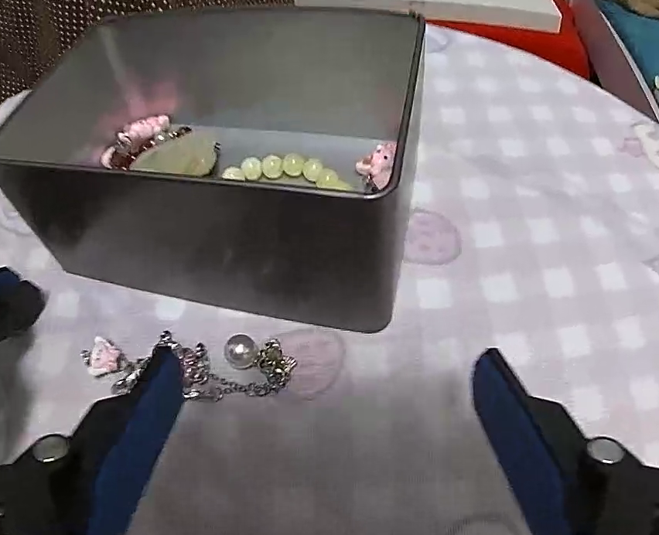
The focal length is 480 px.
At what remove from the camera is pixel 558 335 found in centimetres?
15.4

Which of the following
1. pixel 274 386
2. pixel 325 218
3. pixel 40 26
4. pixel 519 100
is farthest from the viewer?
pixel 40 26

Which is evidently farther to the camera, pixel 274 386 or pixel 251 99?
pixel 251 99

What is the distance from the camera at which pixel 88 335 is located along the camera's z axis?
0.168m

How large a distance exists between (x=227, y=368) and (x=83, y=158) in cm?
11.5

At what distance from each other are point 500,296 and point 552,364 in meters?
0.032

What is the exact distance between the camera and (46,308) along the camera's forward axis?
17.5 cm

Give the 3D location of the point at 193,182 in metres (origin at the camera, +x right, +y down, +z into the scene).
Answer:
(-0.033, -0.021, 0.113)

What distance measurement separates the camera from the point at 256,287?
152 mm

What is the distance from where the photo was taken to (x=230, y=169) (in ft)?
0.641

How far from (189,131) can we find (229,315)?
0.318 feet

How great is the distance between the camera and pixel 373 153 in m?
0.199

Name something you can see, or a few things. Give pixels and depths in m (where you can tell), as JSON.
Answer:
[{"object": "green bead bracelet", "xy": [289, 168]}, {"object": "pink checked cloth", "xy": [597, 269], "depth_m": 0.166}]

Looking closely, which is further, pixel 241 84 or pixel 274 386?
pixel 241 84

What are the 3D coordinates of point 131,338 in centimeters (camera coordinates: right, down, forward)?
(-7.3, 2.7, 16.6)

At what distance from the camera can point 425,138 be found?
210mm

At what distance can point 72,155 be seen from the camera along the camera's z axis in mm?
180
